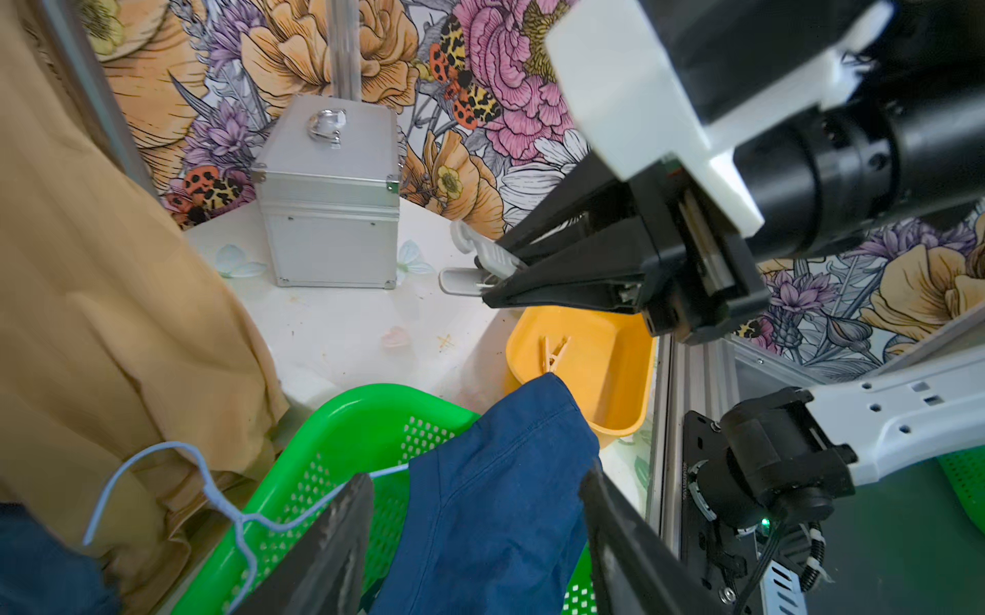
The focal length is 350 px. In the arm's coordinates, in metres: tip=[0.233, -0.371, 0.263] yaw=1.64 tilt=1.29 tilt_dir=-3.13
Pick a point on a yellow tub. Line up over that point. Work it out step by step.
Yellow tub: pixel (612, 372)
Where the gripper would land: (425, 602)
Gap right in the picture ≈ 0.239 m
Gap up in the picture ≈ 0.251 m
Picture right, in the arm's axes = (cos(yaw), sin(yaw)) = (cos(1.64), sin(1.64)) = (-0.069, 0.998)
Picture up, in the arm's axes = (-sin(yaw), cos(yaw)) = (-0.998, -0.069)
Move = gap right × picture right + gap up × picture up = 0.239 × (-0.069, 0.998) + 0.251 × (-0.998, -0.069) = (-0.267, 0.221) m
Goal = tip + move = (0.233, -0.371) + (-0.267, 0.221) = (-0.034, -0.150) m
Length of the move = √((-0.267)² + 0.221²) = 0.347 m
Lined up already (within 0.02 m)? 0.347 ≥ 0.02, so no
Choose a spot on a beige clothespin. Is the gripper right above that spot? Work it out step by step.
Beige clothespin: pixel (548, 357)
Where the gripper would land: (425, 602)
Gap right in the picture ≈ 0.142 m
Gap up in the picture ≈ 0.254 m
Picture right, in the arm's axes = (cos(yaw), sin(yaw)) = (cos(1.64), sin(1.64)) = (-0.069, 0.998)
Picture up, in the arm's axes = (-sin(yaw), cos(yaw)) = (-0.998, -0.069)
Move = gap right × picture right + gap up × picture up = 0.142 × (-0.069, 0.998) + 0.254 × (-0.998, -0.069) = (-0.263, 0.124) m
Goal = tip + move = (0.233, -0.371) + (-0.263, 0.124) = (-0.030, -0.247) m
Length of the move = √((-0.263)² + 0.124²) = 0.291 m
Lined up (within 0.02 m)? 0.291 ≥ 0.02, so no
